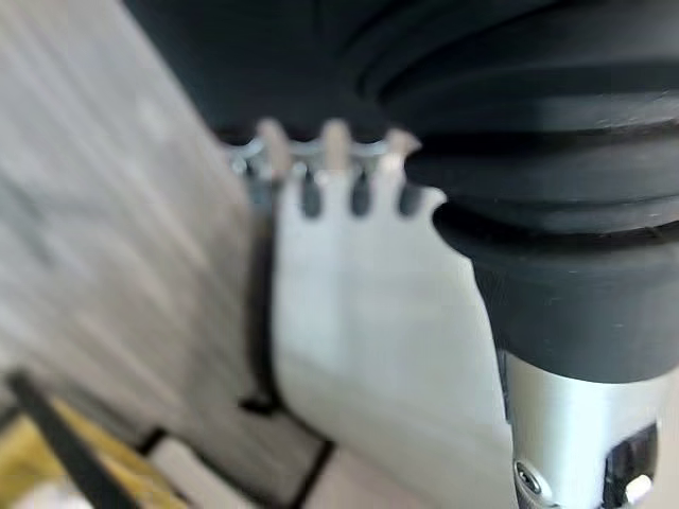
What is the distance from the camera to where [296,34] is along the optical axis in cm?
6.6

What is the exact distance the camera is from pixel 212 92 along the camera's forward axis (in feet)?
0.296

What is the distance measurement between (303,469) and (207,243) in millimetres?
735

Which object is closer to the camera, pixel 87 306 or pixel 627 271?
pixel 627 271

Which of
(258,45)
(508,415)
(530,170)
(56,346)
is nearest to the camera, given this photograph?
(530,170)

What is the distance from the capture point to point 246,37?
0.070 m

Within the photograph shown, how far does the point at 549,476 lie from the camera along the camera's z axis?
10.5 cm

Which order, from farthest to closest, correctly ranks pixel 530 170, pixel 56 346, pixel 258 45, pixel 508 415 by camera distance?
1. pixel 56 346
2. pixel 508 415
3. pixel 258 45
4. pixel 530 170

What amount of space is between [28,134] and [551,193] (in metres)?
0.628

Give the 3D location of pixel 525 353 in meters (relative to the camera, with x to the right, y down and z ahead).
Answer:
(0.045, 0.020, 0.084)

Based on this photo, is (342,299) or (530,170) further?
(342,299)

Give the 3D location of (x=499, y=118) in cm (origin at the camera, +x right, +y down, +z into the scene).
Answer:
(2.4, -2.5, 5.3)

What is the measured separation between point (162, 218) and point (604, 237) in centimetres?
65.5

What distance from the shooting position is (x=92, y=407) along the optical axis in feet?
1.795

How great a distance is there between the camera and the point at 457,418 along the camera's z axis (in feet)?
1.436

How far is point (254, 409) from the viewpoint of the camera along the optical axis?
2.662ft

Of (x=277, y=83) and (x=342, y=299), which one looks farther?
(x=342, y=299)

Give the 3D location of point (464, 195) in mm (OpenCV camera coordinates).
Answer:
(25, -17, 70)

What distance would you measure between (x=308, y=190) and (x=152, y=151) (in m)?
0.544

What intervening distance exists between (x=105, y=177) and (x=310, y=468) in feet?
3.040

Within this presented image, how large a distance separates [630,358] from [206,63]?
0.114 m

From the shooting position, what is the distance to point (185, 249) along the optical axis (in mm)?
627

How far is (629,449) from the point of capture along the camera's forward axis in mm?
85
